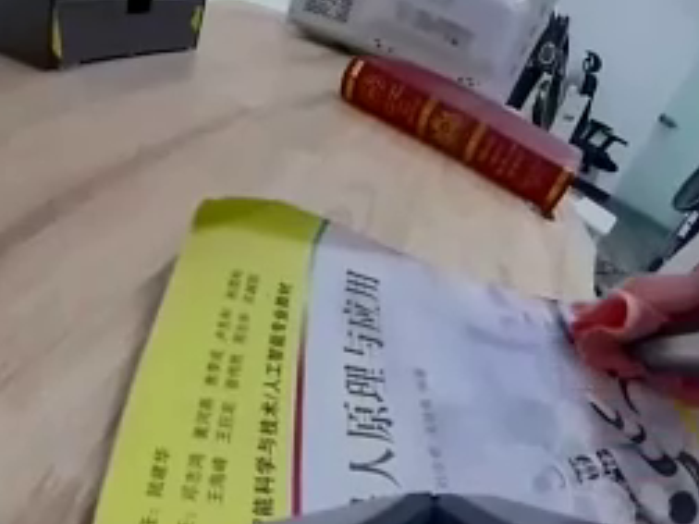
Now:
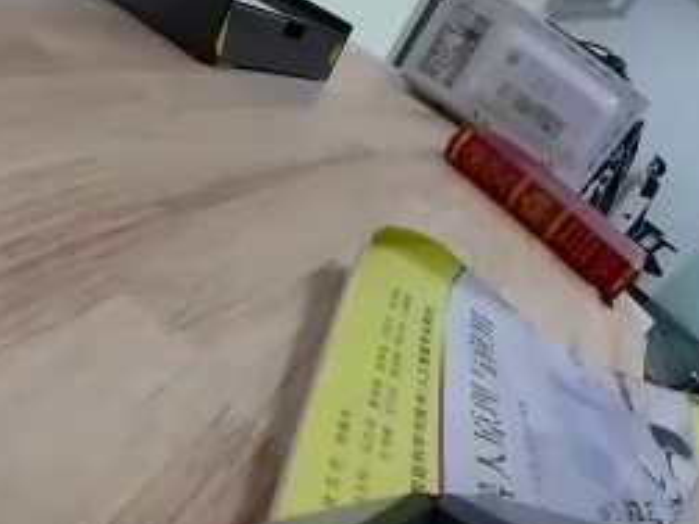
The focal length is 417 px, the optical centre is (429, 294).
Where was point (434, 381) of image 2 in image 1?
[289, 379]
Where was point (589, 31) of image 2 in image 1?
out of view
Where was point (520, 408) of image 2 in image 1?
[416, 381]
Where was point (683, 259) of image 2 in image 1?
[635, 150]
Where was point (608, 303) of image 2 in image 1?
[547, 215]
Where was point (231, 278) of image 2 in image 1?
[52, 314]
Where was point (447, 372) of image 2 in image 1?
[309, 362]
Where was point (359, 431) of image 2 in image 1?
[179, 473]
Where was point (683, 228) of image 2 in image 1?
[630, 119]
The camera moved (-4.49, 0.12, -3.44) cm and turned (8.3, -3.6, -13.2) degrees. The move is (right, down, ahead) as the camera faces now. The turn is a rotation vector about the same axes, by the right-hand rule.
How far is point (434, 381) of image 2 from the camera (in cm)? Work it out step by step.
In image 1: (289, 379)
Lens distortion: small
Corrected for the turn = (289, 379) rotated by (-8.3, 3.6, 13.2) degrees = (290, 409)
Disparity in x = 290 - 434 = -144 px
Pixels from centre = 290 - 429 = -139 px
Depth = (focal length * move right - pixels from centre * move ahead) / disparity = (417 * (-4.49) - (-139) * (-3.44)) / (-144) = (-1872.33 - 478.16) / (-144) = -2350.49 / (-144) = 16.3 cm
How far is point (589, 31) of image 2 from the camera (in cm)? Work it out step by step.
In image 1: out of view, so can't triangulate
Estimated depth ≈ 340.5 cm
